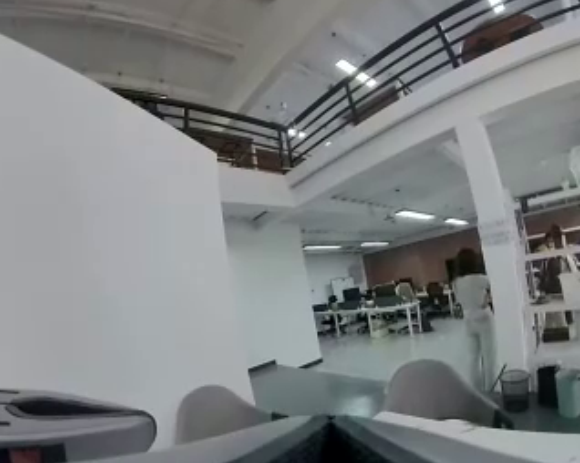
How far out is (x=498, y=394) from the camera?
5.495ft

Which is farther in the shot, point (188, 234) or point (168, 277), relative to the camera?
point (188, 234)

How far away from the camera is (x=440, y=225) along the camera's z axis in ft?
18.938

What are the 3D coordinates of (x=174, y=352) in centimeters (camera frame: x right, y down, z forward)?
(-55.4, 54.1, 116.5)

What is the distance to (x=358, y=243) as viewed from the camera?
6173 mm

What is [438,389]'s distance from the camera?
900 mm

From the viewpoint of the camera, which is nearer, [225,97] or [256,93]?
[256,93]

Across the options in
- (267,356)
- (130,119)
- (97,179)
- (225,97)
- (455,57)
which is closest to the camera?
(97,179)

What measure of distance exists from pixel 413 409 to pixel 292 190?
3.308 metres

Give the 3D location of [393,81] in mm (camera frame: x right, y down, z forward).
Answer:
(1123, -1776, 2930)

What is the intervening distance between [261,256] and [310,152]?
192.5 cm

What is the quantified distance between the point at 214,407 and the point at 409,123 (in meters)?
2.770

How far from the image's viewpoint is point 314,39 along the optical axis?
4.049 metres

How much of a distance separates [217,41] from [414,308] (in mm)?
7133

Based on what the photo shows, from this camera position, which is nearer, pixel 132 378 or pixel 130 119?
pixel 132 378

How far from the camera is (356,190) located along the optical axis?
4259 millimetres

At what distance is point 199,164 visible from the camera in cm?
155.9

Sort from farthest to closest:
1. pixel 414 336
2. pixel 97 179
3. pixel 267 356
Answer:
pixel 414 336 → pixel 267 356 → pixel 97 179

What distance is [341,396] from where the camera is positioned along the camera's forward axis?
268.9 cm

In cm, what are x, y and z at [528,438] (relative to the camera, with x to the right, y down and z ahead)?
(54.5, 46.1, 37.5)

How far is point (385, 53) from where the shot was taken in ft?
9.651

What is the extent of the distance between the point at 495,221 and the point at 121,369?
256.8 centimetres

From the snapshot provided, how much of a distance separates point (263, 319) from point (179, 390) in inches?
135.87
